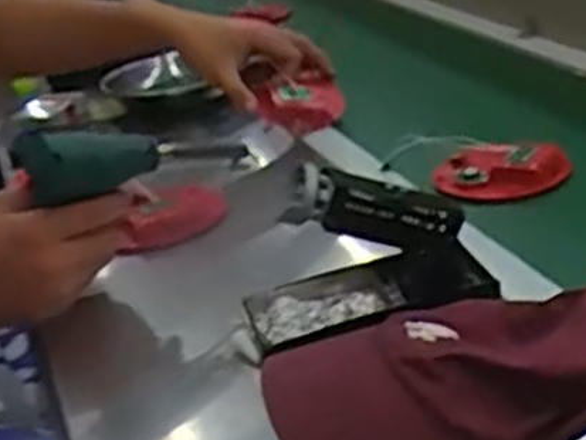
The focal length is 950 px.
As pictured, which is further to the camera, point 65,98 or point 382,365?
point 65,98

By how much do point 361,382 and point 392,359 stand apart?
0.071ft

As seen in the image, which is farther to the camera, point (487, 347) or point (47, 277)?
point (47, 277)

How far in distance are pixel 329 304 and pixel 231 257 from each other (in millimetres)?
516

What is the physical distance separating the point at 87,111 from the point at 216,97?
0.226m

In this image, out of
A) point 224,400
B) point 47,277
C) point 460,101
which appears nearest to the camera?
point 47,277

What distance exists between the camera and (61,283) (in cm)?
75.8

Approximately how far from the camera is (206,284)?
3.970 feet

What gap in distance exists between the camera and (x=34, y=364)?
108.9cm

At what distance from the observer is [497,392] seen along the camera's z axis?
48.6cm

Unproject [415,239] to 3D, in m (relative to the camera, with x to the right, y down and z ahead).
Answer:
(0.086, 0.013, 0.660)

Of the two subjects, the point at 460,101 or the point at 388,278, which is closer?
the point at 388,278

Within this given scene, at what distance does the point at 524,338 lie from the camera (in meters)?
0.518

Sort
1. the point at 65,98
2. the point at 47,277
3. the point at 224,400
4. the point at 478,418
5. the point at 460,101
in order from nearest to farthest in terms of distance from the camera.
the point at 478,418, the point at 47,277, the point at 224,400, the point at 65,98, the point at 460,101

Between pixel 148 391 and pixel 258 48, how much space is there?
18.61 inches

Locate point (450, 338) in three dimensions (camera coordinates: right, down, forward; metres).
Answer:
(0.089, 0.067, 0.528)

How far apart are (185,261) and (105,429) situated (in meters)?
0.425

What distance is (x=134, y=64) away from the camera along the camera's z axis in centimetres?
138.5

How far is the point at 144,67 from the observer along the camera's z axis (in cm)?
139.7

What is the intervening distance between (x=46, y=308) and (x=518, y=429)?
414 millimetres

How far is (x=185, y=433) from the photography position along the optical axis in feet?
2.691

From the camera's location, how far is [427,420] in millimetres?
495

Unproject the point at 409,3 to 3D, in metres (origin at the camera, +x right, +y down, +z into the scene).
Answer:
(0.204, -0.372, 1.678)
